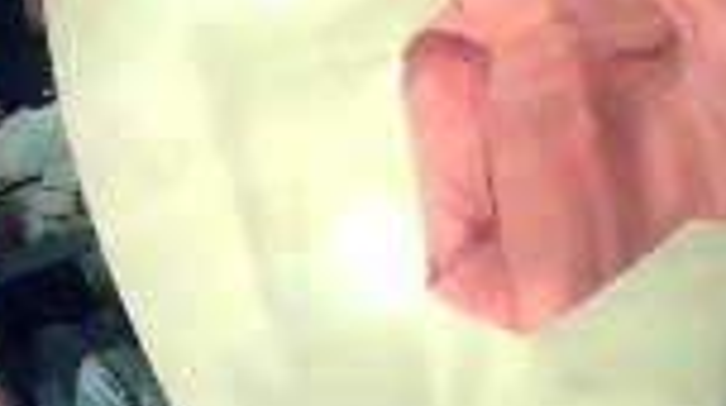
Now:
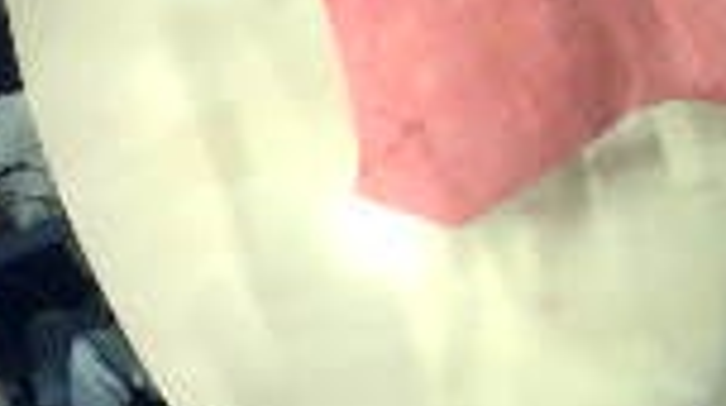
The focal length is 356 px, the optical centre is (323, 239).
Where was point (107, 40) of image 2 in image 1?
[149, 82]
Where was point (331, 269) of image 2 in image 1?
[368, 327]
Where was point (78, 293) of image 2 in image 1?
[83, 310]
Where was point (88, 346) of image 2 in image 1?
[96, 366]
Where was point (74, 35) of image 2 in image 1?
[113, 72]
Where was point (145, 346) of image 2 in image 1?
[168, 382]
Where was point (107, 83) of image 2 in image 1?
[148, 125]
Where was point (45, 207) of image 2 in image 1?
[61, 227]
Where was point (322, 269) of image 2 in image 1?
[359, 326]
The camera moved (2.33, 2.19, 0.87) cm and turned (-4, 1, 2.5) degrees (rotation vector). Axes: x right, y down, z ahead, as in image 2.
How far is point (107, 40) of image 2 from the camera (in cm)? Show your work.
Same point in image 1: (149, 82)
Lens distortion: too large to triangulate
Depth ≈ 23.8 cm
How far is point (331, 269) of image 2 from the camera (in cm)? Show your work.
Same point in image 1: (368, 327)
Lens distortion: small
Without the rotation = (368, 327) rotated by (4, -1, -2.5) degrees = (364, 299)
Parallax in x = 364 - 331 = 33 px
Pixels from centre = 364 - 323 = 41 px
Depth = (focal length * move right - pixels from centre * move ahead) / parallax = (356 * 2.33 - 41 * 0.87) / 33 = (829.48 - 35.67) / 33 = 793.81 / 33 = 24.1 cm
